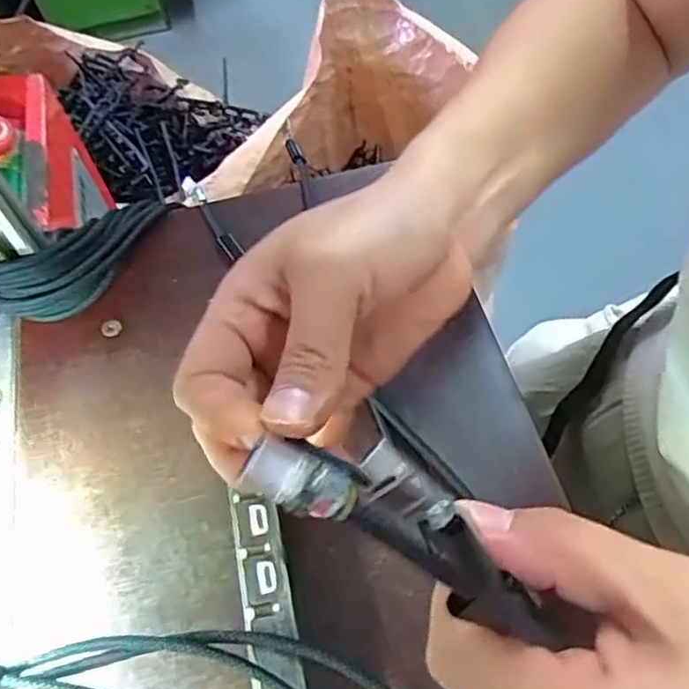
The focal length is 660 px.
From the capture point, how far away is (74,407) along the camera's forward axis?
1.029ft

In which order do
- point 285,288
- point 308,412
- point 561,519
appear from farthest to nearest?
1. point 285,288
2. point 308,412
3. point 561,519

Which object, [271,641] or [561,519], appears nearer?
[561,519]

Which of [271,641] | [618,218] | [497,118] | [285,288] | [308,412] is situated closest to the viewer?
[308,412]

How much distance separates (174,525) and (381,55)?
648mm

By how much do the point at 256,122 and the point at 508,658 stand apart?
26.52 inches

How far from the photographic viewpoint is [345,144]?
911mm

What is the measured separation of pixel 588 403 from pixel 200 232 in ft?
0.83

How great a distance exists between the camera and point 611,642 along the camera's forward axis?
0.16 m

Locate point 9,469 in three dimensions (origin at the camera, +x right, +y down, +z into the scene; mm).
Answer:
(-153, 57, 304)

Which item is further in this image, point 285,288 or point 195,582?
point 195,582

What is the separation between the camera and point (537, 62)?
288 mm

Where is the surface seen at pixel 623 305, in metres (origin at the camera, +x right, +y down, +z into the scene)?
(0.213, -0.030, 0.510)

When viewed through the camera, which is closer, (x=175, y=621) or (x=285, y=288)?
(x=285, y=288)

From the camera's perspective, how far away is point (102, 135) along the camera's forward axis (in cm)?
66.3

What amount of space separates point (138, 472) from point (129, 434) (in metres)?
0.02

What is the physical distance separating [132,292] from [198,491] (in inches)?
4.51

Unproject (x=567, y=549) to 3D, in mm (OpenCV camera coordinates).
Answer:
(55, 50, 166)

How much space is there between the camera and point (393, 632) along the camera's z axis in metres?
0.26

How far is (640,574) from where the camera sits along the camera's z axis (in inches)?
6.47

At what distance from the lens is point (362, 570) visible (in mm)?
270

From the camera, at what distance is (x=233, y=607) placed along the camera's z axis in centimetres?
26.8

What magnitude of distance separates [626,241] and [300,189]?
0.897ft
